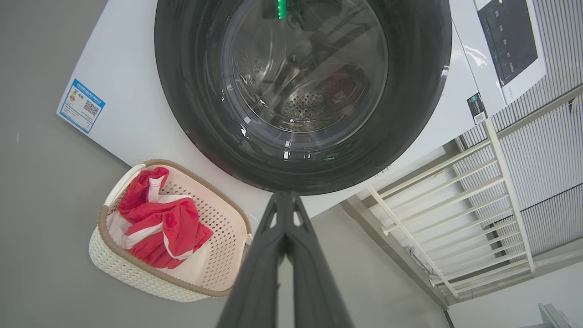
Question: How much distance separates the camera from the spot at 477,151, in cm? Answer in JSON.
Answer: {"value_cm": 151.8}

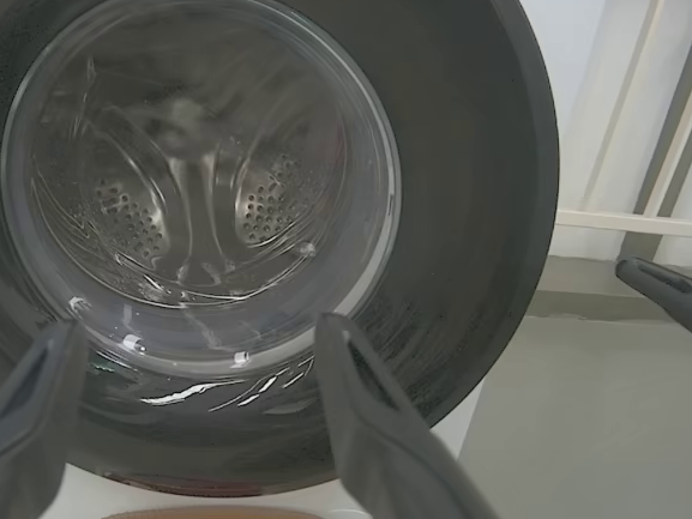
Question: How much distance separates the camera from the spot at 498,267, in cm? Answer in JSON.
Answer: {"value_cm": 43.7}

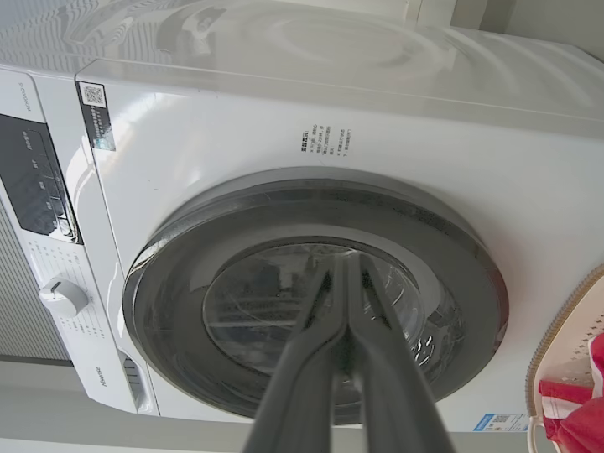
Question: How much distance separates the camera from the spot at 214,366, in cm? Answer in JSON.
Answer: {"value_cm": 56.4}

